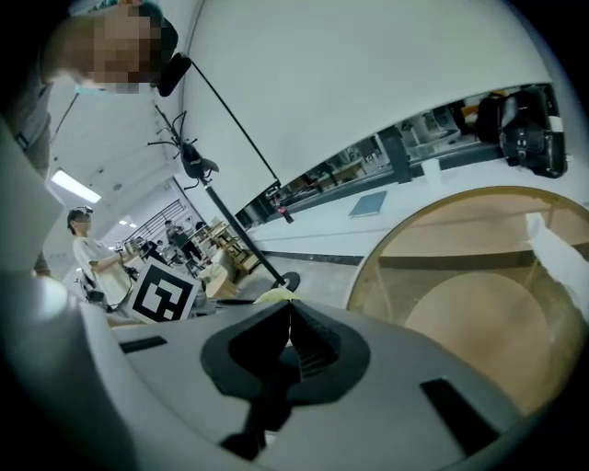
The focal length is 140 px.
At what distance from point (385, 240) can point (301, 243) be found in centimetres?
85.9

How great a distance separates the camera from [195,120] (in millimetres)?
1270

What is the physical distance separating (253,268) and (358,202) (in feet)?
5.271

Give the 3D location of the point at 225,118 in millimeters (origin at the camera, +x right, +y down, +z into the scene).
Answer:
(-621, -1061, 982)

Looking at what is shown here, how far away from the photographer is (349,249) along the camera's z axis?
32.29 inches

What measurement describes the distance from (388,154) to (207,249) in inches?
159.67

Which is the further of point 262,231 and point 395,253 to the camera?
point 262,231

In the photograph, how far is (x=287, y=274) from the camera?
1240 mm

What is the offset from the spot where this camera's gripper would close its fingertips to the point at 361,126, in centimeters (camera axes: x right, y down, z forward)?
(32.1, -54.4, 39.9)

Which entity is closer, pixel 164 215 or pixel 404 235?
pixel 404 235

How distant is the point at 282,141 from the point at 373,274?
0.933m

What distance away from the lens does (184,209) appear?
12.908 feet

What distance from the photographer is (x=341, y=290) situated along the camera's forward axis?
78.8 cm

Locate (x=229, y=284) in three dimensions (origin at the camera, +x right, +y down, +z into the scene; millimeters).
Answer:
(-381, 311, 772)

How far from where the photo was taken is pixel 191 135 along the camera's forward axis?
1562 mm

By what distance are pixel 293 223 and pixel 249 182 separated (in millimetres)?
696

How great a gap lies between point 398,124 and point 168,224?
16.967 ft

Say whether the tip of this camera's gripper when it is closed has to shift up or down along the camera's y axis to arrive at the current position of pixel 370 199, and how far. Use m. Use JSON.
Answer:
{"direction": "up", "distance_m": 0.231}

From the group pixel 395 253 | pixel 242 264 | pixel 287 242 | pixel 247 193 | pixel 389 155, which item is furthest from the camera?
pixel 242 264

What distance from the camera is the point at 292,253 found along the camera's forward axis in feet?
4.577

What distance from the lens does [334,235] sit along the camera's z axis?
2.728 feet

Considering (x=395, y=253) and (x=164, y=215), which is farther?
(x=164, y=215)

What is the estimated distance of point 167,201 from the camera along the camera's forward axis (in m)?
3.696

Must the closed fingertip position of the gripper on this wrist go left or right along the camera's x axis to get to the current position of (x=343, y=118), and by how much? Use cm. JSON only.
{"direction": "right", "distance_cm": 24.9}

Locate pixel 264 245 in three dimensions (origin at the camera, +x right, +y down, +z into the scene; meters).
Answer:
(-0.368, 0.153, 1.796)

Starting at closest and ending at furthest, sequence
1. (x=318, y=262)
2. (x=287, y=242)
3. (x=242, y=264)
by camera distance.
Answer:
(x=318, y=262) → (x=287, y=242) → (x=242, y=264)

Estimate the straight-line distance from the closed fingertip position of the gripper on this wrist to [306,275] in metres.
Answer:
1.050
